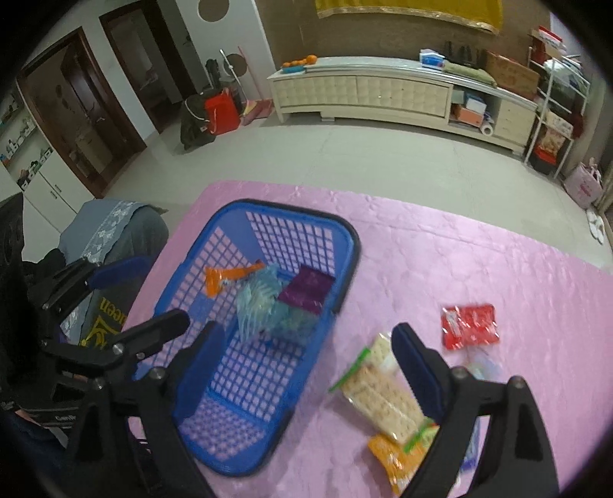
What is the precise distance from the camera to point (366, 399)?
192 mm

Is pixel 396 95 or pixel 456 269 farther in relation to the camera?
pixel 396 95

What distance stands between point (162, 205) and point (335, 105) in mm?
1105

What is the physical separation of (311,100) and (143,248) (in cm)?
111.5

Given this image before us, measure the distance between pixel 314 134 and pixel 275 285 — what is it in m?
1.138

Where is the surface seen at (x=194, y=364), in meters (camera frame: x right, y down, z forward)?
(-0.042, 0.039, 0.074)

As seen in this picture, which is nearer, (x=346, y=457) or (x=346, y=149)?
(x=346, y=457)

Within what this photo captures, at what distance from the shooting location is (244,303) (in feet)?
0.781

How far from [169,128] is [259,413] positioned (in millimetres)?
2637

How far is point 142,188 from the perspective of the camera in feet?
4.253

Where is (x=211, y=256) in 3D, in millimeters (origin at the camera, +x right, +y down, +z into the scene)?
(-101, -3, 235)

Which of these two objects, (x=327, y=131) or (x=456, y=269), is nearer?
(x=456, y=269)

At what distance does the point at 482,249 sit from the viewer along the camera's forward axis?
0.263m

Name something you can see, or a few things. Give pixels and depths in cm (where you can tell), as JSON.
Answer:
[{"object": "basket", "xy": [345, 238], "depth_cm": 18.8}, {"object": "orange-yellow packet", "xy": [391, 460]}, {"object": "red packet", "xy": [469, 326], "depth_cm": 21.4}, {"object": "pink mat", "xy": [460, 249], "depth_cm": 27.2}]

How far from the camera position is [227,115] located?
129.0cm

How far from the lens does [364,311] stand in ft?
0.848

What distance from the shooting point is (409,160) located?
920mm

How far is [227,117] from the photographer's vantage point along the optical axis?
1.297m
